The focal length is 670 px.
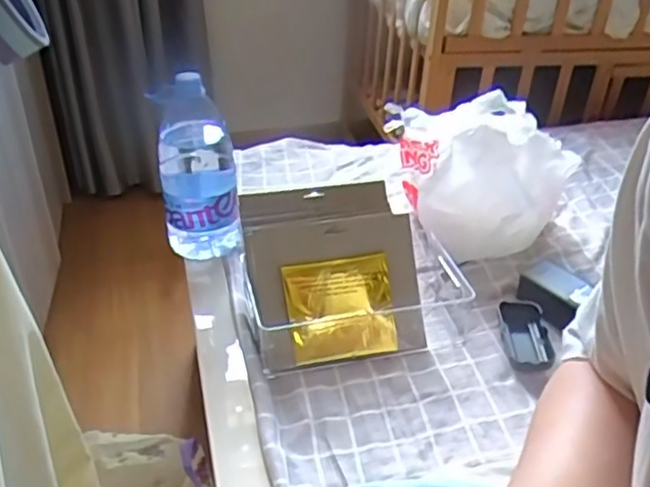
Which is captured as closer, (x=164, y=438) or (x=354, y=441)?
(x=354, y=441)

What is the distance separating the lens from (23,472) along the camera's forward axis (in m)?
0.67

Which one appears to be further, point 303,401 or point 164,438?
point 164,438

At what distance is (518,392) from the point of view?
0.74 m

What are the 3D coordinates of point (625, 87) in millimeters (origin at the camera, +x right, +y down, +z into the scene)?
(643, -334, 1445)

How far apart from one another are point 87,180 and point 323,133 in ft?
2.31

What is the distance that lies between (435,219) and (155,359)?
788 millimetres

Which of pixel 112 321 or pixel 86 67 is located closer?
pixel 112 321

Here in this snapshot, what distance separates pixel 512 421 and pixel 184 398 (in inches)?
36.76

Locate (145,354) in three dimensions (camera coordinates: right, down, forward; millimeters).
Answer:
(-388, 241, 1447)

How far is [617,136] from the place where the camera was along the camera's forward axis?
1.23 meters

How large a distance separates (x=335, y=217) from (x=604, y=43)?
869mm

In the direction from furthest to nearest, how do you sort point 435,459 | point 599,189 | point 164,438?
point 599,189 > point 164,438 > point 435,459

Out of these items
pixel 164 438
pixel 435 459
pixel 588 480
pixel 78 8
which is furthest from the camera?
pixel 78 8

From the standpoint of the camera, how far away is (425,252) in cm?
92.6

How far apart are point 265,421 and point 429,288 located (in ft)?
1.04

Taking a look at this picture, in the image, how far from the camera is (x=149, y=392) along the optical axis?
4.750 ft

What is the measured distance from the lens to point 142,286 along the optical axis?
1.52m

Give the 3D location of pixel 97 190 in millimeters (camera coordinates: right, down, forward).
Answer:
(-641, -150, 1881)

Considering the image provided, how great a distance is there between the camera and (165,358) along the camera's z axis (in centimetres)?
146.2

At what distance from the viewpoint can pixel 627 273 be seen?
346mm

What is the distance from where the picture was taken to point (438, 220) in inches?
36.89

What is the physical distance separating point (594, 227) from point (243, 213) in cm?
53.7
